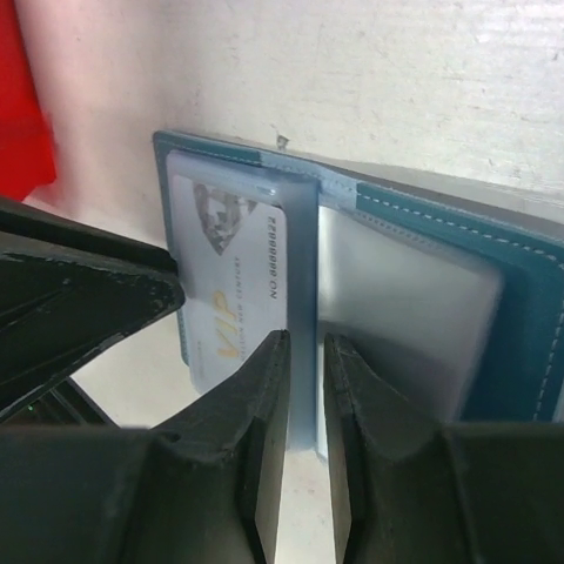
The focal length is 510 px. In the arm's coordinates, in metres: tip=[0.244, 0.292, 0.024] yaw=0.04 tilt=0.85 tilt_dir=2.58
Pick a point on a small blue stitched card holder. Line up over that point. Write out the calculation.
Small blue stitched card holder: pixel (536, 264)
Going straight down, the gripper lands at: (312, 339)
Gap right in the picture ≈ 0.057 m
Gap up in the picture ≈ 0.038 m
Picture right, in the arm's axes = (cos(yaw), sin(yaw)) = (cos(0.04), sin(0.04)) = (0.999, 0.040)
Picture up, in the arm's axes = (-sin(yaw), cos(yaw)) = (-0.040, 0.999)
Move = gap right × picture right + gap up × picture up = 0.057 × (0.999, 0.040) + 0.038 × (-0.040, 0.999) = (0.055, 0.040) m
Goal = tip + move = (0.244, 0.292) + (0.055, 0.040) = (0.299, 0.332) m
Length of the move = √(0.055² + 0.040²) = 0.068 m
Lined up already (within 0.02 m)? 0.068 ≥ 0.02, so no
